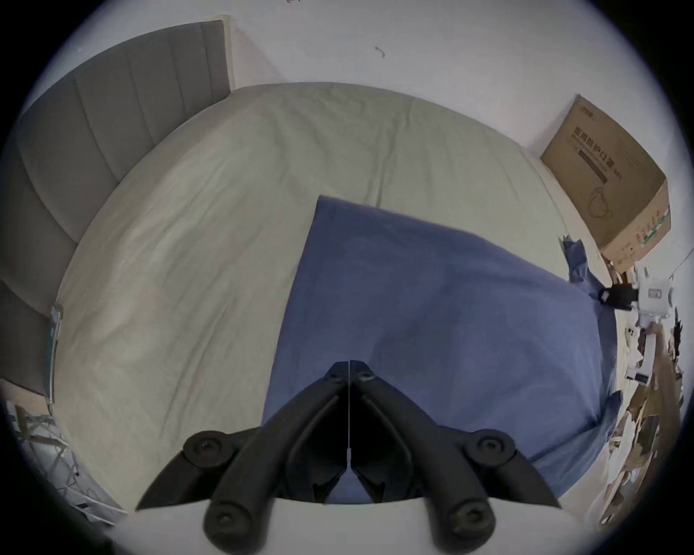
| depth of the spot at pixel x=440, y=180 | 270 mm |
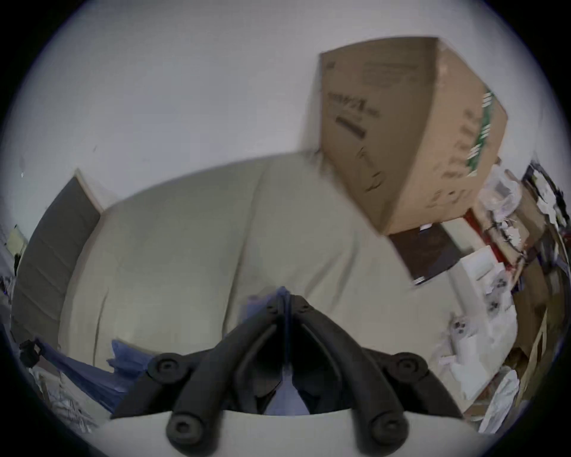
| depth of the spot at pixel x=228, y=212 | 542 mm |
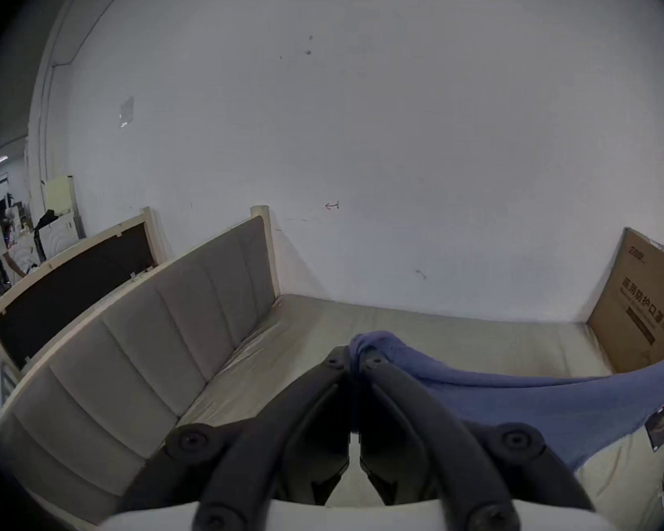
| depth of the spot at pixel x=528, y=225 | 580 mm |
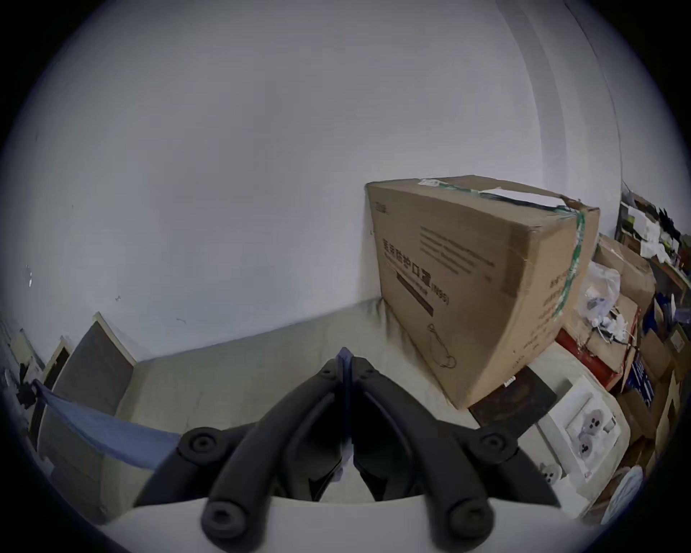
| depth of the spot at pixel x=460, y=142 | 669 mm |
